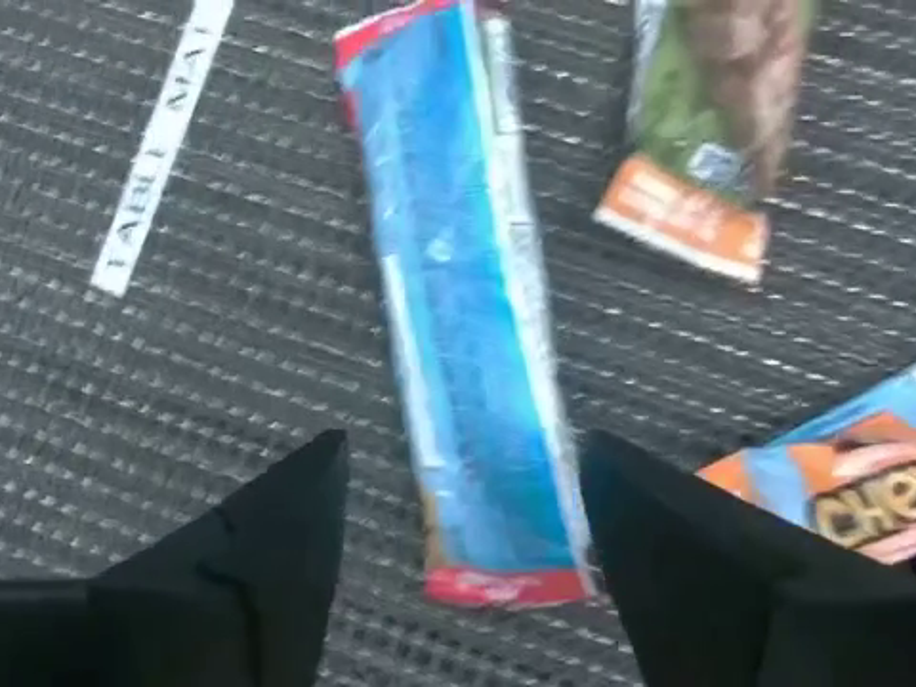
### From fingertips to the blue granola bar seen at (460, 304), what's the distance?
4.2 centimetres

